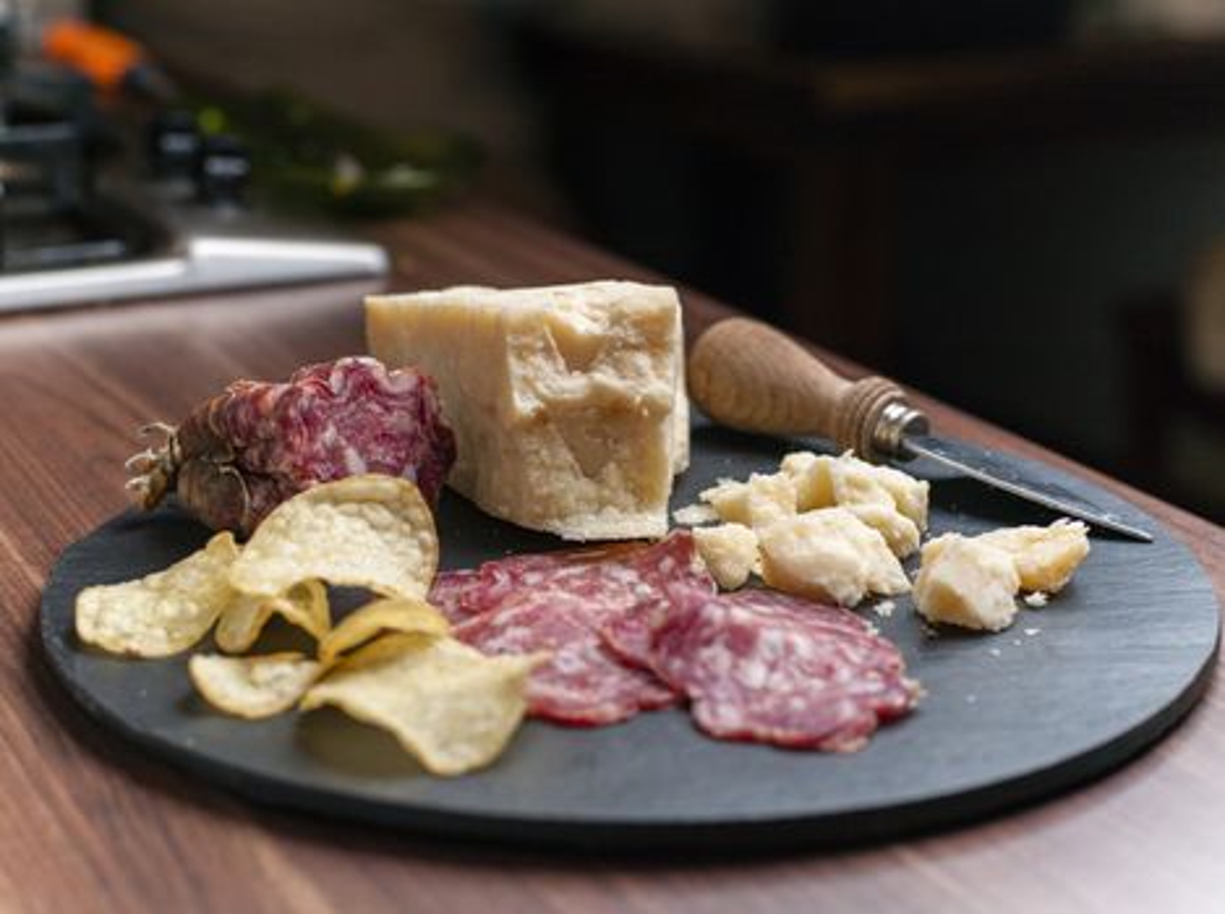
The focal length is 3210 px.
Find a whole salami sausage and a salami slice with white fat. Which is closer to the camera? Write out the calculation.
Whole salami sausage: at (296, 442), depth ≈ 90.5 cm
Salami slice with white fat: at (782, 669), depth ≈ 80.7 cm
Compare the depths: 80.7 < 90.5
Closer to the camera: salami slice with white fat
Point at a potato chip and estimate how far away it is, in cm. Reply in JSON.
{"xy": [432, 698], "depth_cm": 78.1}
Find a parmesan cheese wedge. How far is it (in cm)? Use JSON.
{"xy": [552, 398], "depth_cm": 93.0}
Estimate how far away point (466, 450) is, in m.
0.96
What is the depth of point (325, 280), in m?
1.31
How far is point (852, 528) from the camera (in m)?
0.88
